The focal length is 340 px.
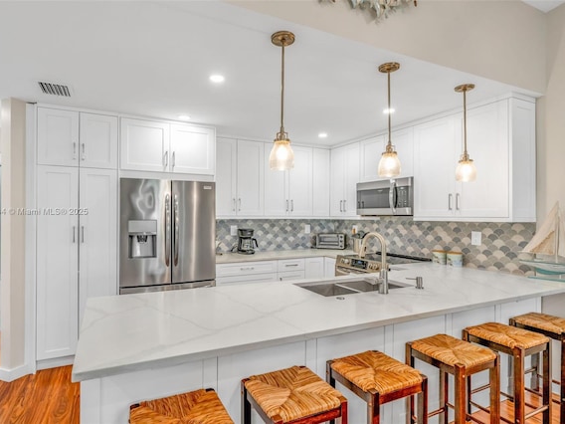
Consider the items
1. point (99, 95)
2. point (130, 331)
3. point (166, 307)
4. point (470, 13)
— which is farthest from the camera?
point (99, 95)

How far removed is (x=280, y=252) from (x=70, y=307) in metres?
2.35

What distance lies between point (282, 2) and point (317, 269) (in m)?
3.12

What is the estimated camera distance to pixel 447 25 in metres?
2.17

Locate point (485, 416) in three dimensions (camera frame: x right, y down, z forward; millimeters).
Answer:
(1350, 1358, 2270)

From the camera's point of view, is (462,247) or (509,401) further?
(462,247)

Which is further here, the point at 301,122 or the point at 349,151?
the point at 349,151

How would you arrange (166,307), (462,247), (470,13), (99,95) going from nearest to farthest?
(166,307) < (470,13) < (99,95) < (462,247)

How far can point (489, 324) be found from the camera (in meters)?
2.16

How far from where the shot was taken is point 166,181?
10.7ft

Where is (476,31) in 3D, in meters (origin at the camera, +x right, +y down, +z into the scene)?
(1.32, -1.22, 2.32)

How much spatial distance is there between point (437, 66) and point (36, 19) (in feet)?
7.41

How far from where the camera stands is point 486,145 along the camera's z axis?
2790mm

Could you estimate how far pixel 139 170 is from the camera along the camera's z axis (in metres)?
3.26

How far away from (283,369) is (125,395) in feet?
2.16

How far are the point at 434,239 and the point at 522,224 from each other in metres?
0.89

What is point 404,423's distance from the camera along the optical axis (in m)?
2.02

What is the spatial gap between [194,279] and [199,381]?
197cm

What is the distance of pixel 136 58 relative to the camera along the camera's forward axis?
6.82 feet

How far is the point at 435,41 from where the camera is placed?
6.98ft

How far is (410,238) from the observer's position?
3.90m

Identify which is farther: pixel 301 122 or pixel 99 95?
pixel 301 122

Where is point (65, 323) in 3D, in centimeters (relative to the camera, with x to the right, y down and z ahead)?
(-193, 99, 298)
